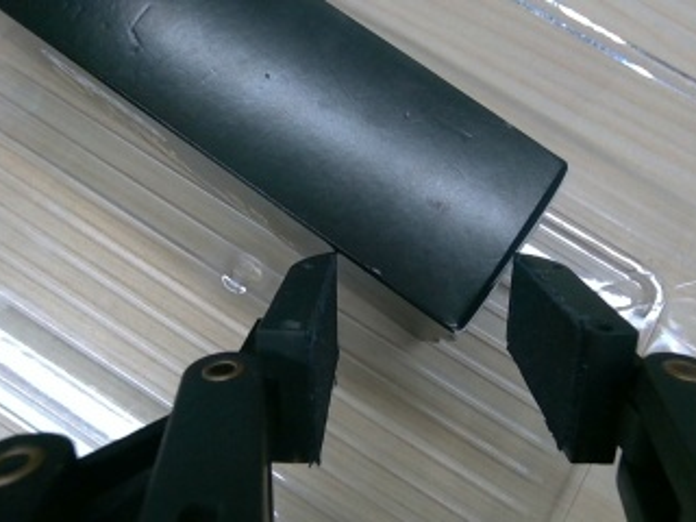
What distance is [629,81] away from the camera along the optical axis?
0.576 feet

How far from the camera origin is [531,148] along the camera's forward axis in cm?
12.4

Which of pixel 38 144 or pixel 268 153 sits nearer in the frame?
pixel 268 153

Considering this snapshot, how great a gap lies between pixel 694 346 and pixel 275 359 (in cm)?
15.5

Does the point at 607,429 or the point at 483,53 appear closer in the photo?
the point at 607,429

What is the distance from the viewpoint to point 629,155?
16.9 cm

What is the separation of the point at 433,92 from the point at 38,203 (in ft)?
0.449

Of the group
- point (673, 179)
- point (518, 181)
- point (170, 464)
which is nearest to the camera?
point (170, 464)

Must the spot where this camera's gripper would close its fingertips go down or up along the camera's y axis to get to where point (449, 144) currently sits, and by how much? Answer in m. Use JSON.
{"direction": "up", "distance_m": 0.038}

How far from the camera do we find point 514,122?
17.3 centimetres

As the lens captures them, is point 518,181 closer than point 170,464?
No

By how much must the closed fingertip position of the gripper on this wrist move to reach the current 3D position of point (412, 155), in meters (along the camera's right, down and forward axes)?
(0.000, -0.035, 0.014)

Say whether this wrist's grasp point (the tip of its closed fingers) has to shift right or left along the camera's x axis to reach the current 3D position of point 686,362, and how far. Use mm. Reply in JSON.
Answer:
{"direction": "right", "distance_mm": 33}

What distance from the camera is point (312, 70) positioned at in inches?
5.16

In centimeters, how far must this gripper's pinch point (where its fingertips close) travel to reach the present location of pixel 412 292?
0.8

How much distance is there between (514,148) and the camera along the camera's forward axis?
0.124m

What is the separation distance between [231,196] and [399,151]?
68 millimetres

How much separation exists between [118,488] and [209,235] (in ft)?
0.358

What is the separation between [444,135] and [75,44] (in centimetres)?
10.7

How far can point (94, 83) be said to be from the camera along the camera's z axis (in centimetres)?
17.7

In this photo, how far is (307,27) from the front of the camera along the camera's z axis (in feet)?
0.438

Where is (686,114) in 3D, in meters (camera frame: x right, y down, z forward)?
(0.131, -0.057, 0.172)

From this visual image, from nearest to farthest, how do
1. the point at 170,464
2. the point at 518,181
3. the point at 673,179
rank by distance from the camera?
the point at 170,464
the point at 518,181
the point at 673,179

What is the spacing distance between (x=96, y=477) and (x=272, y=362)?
2.7cm

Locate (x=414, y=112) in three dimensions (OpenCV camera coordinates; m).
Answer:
(0.018, -0.041, 0.128)

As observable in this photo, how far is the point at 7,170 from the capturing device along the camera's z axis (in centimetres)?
17.0

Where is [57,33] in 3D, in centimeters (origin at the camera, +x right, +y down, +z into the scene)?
(-8.2, -6.5, 14.0)
